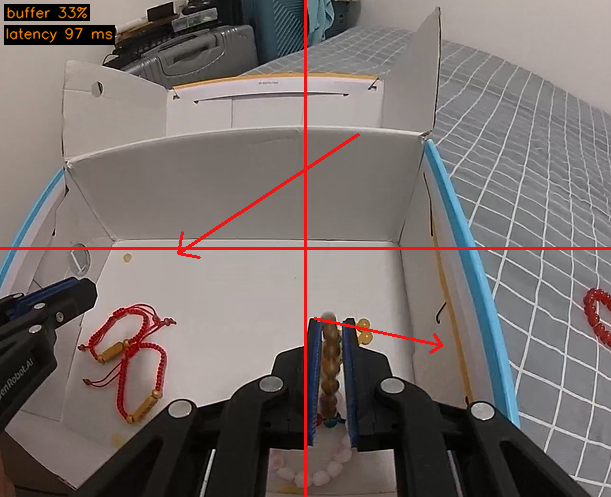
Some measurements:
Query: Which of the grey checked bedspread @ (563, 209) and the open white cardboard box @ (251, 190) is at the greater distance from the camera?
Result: The grey checked bedspread
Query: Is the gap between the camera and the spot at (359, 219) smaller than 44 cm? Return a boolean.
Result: True
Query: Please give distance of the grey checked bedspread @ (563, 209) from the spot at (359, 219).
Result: 34.4 cm
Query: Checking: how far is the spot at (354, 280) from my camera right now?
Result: 25.1 cm
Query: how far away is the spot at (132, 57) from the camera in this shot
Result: 54.6 cm
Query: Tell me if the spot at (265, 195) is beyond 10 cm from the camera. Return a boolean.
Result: True
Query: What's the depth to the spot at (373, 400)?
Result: 6.9 cm
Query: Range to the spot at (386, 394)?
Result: 6.7 cm
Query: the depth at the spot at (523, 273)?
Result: 24.2 cm
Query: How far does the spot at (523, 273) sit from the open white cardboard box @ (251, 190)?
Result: 28.2 cm
